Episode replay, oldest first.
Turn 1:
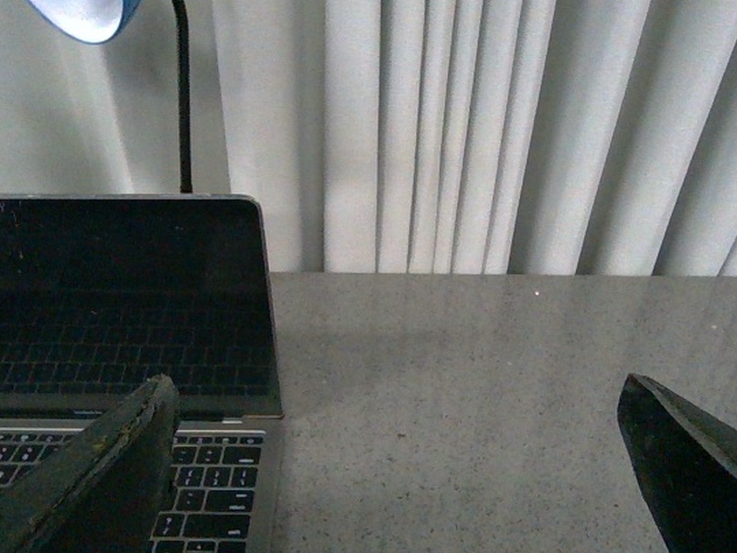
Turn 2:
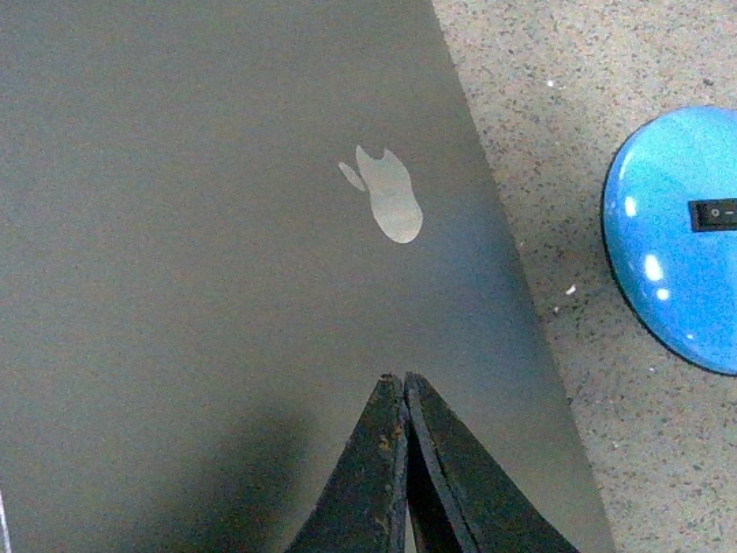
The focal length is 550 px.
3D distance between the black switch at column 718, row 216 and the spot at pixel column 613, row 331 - 7 cm
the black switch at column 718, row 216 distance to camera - 25 cm
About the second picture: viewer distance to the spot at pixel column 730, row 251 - 26 cm
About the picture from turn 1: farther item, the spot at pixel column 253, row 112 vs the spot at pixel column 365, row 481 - The spot at pixel column 253, row 112
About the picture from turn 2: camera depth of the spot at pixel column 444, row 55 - 26 cm
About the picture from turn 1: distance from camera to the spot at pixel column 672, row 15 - 51 cm
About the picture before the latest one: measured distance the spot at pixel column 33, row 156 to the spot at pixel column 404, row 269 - 43 cm
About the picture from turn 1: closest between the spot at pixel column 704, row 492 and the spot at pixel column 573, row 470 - The spot at pixel column 704, row 492
